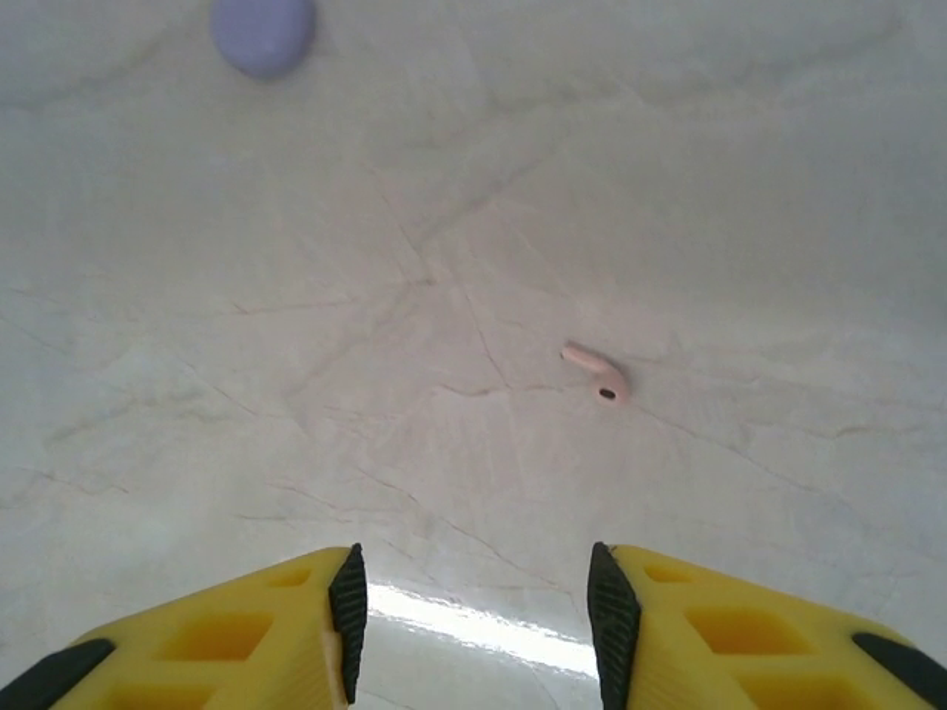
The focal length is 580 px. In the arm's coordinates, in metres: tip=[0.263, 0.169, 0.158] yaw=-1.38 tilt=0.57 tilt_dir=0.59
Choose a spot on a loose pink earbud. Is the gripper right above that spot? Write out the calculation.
Loose pink earbud: at (597, 372)
Where the gripper would land: (564, 463)
Error right in the image ≈ 0.014 m
Error up in the image ≈ 0.037 m
Image right, in the arm's axes = (cos(yaw), sin(yaw)) = (cos(-1.38), sin(-1.38)) = (0.190, -0.982)
Image up, in the arm's axes = (-sin(yaw), cos(yaw)) = (0.982, 0.190)
Move = error right × image right + error up × image up = 0.014 × (0.190, -0.982) + 0.037 × (0.982, 0.190) = (0.039, -0.007) m
Target = tip + move = (0.263, 0.169) + (0.039, -0.007) = (0.302, 0.162) m
Distance to move = √(0.039² + (-0.007)²) = 0.040 m
Lined up (within 0.02 m)? 0.040 ≥ 0.02, so no
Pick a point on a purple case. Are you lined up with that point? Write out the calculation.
Purple case: at (262, 28)
Where the gripper would land: (564, 463)
Error right in the image ≈ -0.131 m
Error up in the image ≈ 0.197 m
Image right, in the arm's axes = (cos(yaw), sin(yaw)) = (cos(-1.38), sin(-1.38)) = (0.190, -0.982)
Image up, in the arm's axes = (-sin(yaw), cos(yaw)) = (0.982, 0.190)
Move = error right × image right + error up × image up = -0.131 × (0.190, -0.982) + 0.197 × (0.982, 0.190) = (0.169, 0.166) m
Target = tip + move = (0.263, 0.169) + (0.169, 0.166) = (0.432, 0.335) m
Distance to move = √(0.169² + 0.166²) = 0.237 m
Lined up (within 0.02 m)? 0.237 ≥ 0.02, so no
